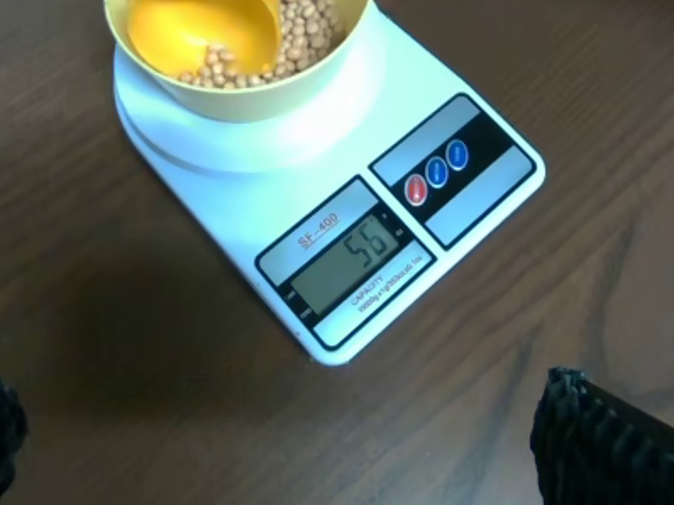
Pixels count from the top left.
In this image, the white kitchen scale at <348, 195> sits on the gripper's right.
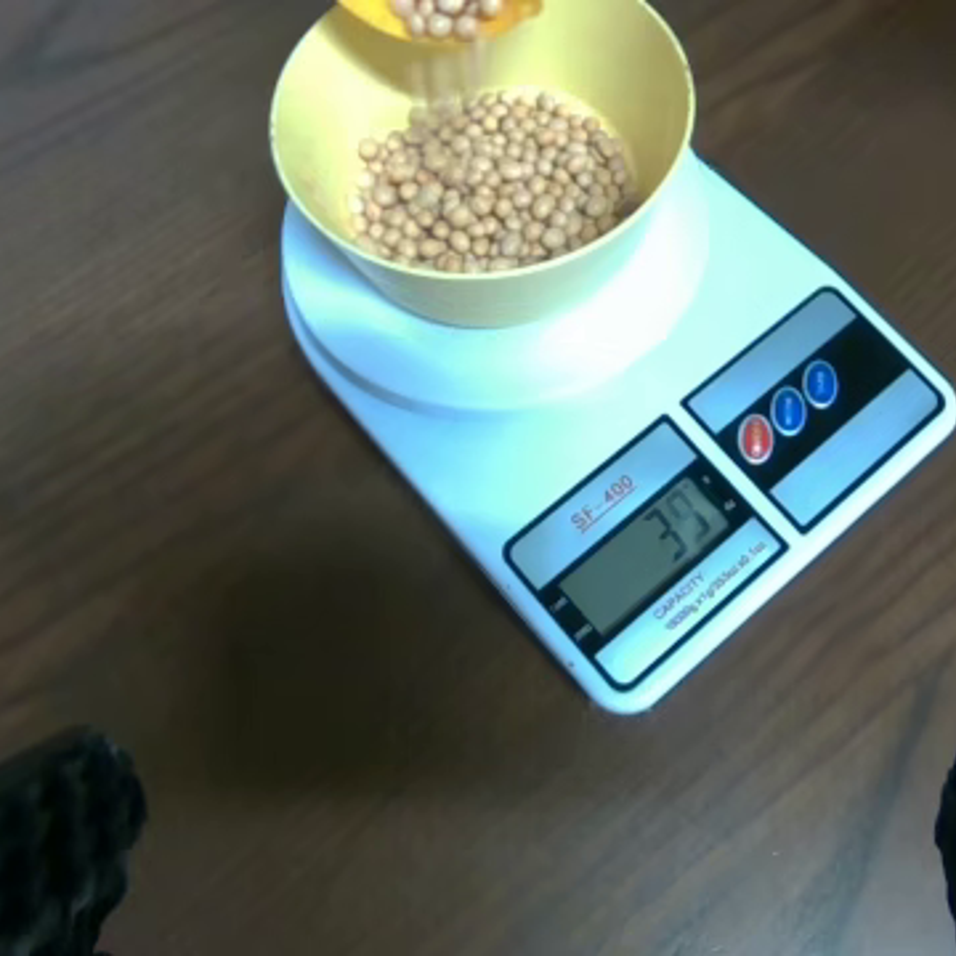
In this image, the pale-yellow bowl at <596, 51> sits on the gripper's right.
